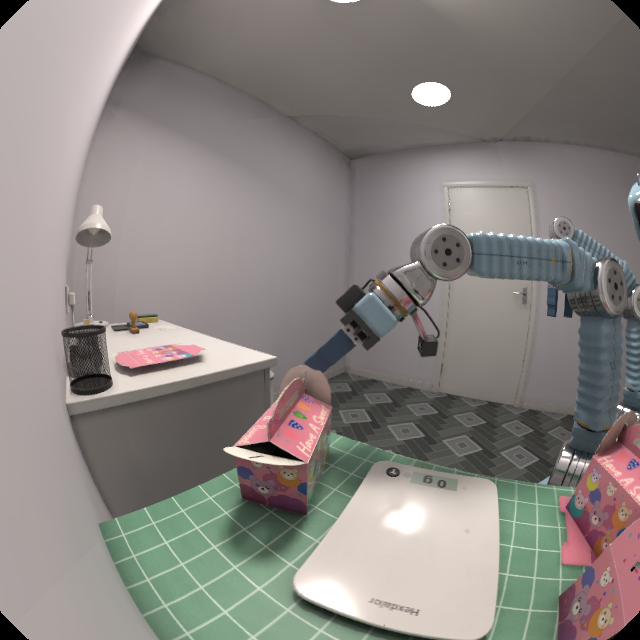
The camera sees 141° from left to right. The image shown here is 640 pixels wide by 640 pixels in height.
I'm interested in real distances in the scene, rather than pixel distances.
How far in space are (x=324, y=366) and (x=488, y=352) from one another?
225.4 centimetres

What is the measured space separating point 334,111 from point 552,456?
120.91 inches

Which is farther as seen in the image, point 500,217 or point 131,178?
point 500,217

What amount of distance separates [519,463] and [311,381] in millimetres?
1631

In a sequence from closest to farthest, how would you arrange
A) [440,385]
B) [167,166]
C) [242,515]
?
[242,515], [167,166], [440,385]

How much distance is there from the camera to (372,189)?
8.365 ft

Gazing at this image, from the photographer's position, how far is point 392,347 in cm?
259.1

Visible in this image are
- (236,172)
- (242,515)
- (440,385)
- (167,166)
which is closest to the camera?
(242,515)

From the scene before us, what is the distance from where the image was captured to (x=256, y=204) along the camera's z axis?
1.737 meters

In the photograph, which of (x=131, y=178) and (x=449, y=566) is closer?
(x=449, y=566)

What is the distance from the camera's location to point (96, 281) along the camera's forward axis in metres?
0.964

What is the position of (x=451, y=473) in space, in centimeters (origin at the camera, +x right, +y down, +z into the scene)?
(18.3, 21.3, 28.7)

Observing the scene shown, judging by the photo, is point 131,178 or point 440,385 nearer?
point 131,178

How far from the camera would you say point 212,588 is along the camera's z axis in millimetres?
121

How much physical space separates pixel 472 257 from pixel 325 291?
2263mm

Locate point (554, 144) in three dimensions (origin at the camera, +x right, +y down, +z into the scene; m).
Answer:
(2.176, -1.628, 1.305)

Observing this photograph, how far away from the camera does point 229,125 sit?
4.619 ft

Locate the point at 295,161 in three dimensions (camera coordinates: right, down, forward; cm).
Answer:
(-21.3, -138.0, 197.7)

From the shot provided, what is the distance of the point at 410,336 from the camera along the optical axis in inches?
97.02

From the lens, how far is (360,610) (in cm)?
10.3

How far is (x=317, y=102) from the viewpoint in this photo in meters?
1.593

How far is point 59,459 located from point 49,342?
0.169 metres

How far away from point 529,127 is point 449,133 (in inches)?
30.98
